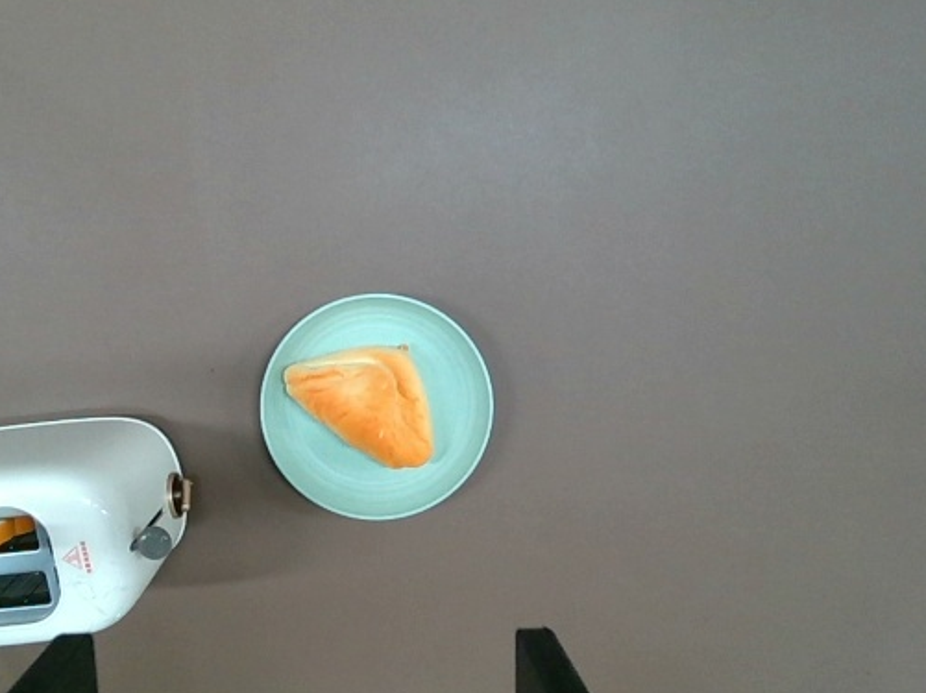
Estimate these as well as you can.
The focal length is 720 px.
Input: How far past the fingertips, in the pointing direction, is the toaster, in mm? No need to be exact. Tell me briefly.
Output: Close to 336 mm.
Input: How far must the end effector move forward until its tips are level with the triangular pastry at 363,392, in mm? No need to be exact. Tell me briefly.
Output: Still 435 mm.
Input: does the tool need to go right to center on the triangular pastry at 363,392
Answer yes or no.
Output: yes
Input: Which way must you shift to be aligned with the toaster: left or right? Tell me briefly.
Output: The toaster? left.
